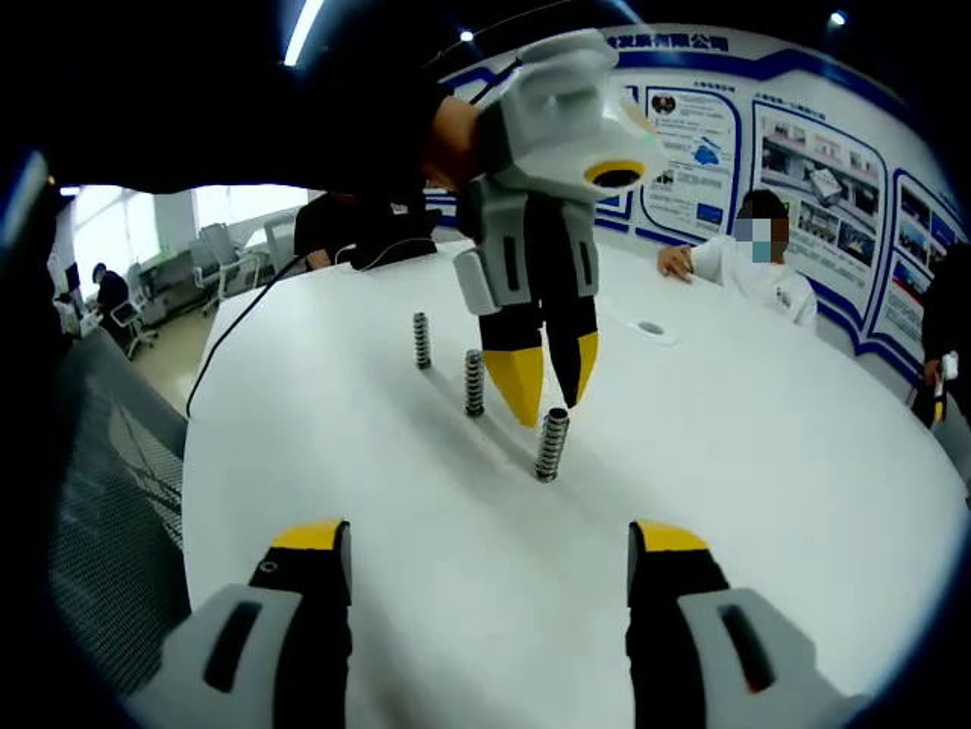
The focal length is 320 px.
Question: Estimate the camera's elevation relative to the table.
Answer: 177 mm

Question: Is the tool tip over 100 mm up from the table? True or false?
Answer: false

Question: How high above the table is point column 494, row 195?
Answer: 173 mm

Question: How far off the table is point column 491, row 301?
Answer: 126 mm

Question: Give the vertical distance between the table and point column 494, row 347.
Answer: 103 mm

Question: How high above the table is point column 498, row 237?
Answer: 154 mm

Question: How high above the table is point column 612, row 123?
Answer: 207 mm

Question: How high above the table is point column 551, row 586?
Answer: 0 mm

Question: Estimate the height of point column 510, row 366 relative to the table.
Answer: 95 mm

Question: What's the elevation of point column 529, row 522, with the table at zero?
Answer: 0 mm

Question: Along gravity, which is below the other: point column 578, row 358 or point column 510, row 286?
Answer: point column 578, row 358

